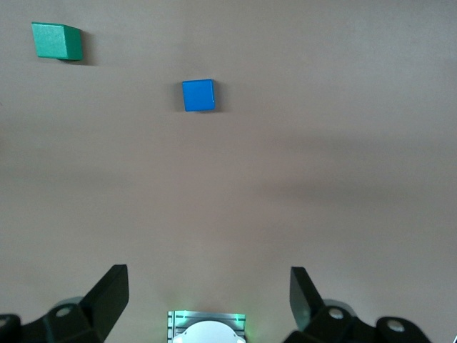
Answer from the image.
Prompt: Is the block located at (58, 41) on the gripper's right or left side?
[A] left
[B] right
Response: [A] left

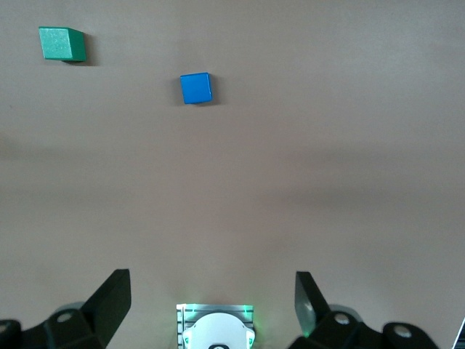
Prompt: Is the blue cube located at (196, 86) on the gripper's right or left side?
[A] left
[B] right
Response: [A] left

